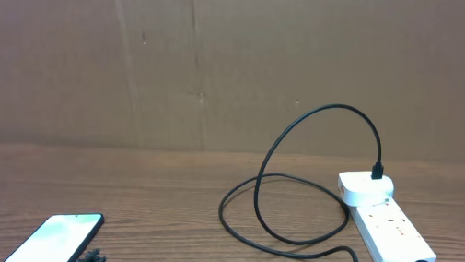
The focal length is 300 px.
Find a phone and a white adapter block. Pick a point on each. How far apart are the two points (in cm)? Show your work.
Phone: pixel (49, 253), depth ≈ 34.7 cm
White adapter block: pixel (364, 190), depth ≈ 39.6 cm
Gap in the image plane ≈ 39.0 cm
Depth gap = 39.6 − 34.7 = 4.9 cm
Total distance = √(gap in the image plane² + depth gap²) = √(39.0² + 4.9²) = 39.3 cm
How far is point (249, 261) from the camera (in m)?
0.349
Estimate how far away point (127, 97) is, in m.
0.611
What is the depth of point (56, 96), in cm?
62.7
